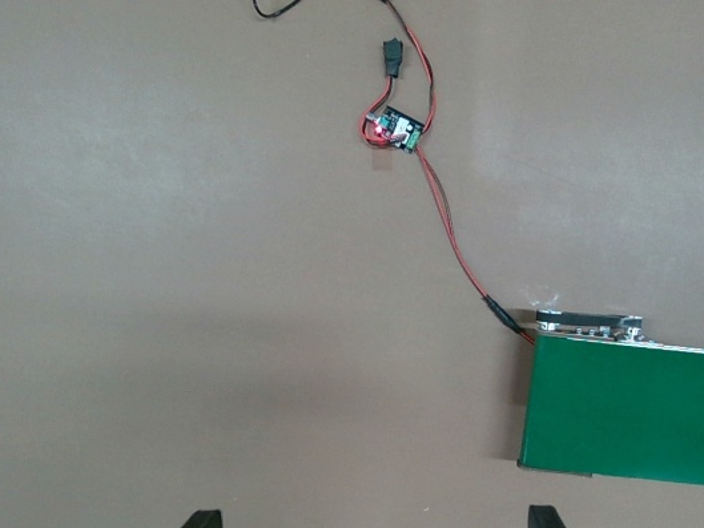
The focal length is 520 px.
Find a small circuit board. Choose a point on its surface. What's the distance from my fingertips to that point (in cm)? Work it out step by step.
Where the fingertips would meet: pixel (379, 520), depth ≈ 16.4 cm
Small circuit board: pixel (397, 127), depth ≈ 57.8 cm
Forward = object depth - fingertip depth = 57.8 - 16.4 = 41.4 cm
Right of the fingertips ≈ -0.6 cm
Down from the fingertips ≈ -28.5 cm
Straight-line distance = √(forward² + right² + down²) = √(41.4² + (-0.6)² + (-28.5)²) = 50.3 cm
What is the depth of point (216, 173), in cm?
60.6
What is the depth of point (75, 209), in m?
0.621
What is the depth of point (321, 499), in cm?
66.4
